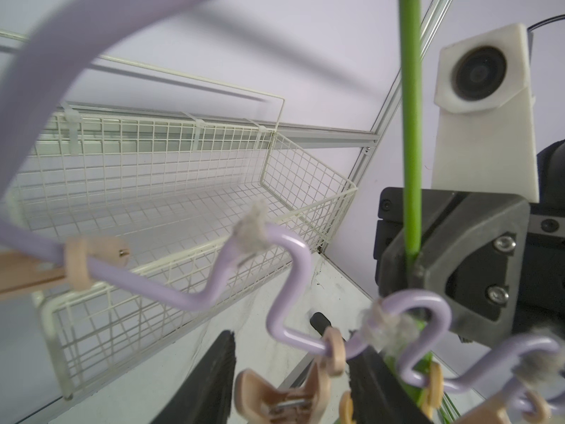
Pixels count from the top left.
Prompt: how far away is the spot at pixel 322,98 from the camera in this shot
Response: Estimated at 42.7 cm.

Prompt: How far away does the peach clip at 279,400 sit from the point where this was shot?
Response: About 9.0 cm.

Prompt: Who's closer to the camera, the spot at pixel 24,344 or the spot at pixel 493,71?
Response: Pretty sure it's the spot at pixel 493,71.

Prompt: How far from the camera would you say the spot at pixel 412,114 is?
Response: The camera is 6.0 cm from the spot at pixel 412,114.

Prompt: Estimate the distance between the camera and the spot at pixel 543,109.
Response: Its depth is about 44.4 cm.

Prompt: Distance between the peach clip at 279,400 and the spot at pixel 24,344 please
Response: 36.6 cm or so.

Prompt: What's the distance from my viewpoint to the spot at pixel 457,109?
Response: Maybe 11.7 cm.

